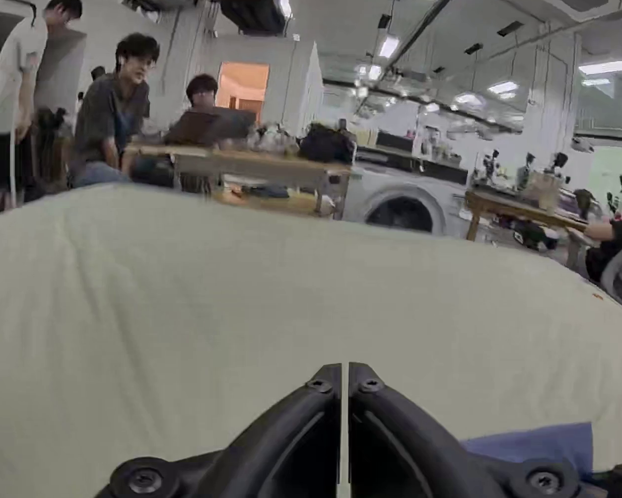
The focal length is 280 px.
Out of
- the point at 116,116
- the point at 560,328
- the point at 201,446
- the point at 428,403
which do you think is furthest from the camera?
the point at 116,116

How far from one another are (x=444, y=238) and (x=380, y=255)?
427 mm

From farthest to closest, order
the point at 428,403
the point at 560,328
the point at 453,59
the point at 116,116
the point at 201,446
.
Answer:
the point at 453,59, the point at 116,116, the point at 560,328, the point at 428,403, the point at 201,446

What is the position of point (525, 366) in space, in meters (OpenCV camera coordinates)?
(0.318, 0.183, 0.321)

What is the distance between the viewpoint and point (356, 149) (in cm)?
119.2

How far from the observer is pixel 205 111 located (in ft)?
3.72

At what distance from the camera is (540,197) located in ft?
3.94

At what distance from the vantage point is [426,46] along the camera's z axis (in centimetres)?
648.4

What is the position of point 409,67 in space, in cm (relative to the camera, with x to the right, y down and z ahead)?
(277.6, -534.4, 684.4)

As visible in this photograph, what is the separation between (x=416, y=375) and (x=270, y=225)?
617mm

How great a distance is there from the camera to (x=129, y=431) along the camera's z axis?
0.18 meters

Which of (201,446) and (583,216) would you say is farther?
(583,216)

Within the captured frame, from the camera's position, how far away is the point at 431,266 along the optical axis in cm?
68.0

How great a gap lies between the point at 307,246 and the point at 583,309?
783mm

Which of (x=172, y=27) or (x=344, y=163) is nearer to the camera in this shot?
(x=344, y=163)

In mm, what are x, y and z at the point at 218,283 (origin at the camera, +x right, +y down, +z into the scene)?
(-155, 57, 456)

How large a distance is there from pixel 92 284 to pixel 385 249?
2.239 feet

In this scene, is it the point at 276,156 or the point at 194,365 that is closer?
the point at 194,365

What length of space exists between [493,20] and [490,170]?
407.2cm

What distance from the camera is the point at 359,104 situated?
7.17m

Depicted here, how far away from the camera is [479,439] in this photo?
8.37 inches

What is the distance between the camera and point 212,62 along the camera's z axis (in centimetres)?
505.0

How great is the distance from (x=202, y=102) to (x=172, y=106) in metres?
4.32
